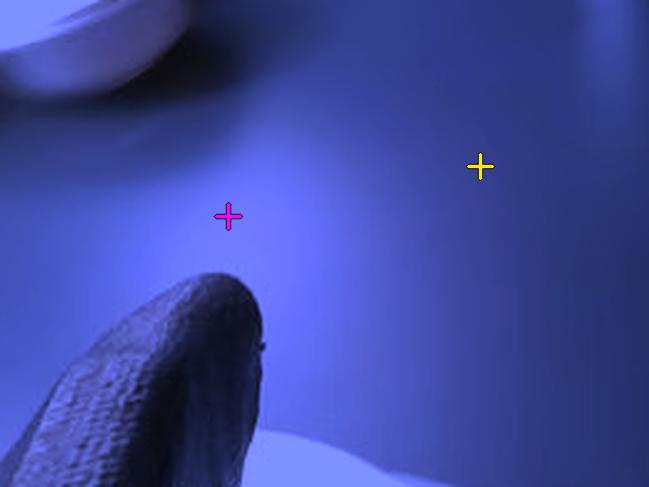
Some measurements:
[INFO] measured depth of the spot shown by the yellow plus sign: 14.3 inches
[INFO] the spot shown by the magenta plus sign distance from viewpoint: 15.2 inches
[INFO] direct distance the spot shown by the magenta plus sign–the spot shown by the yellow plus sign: 3.8 inches
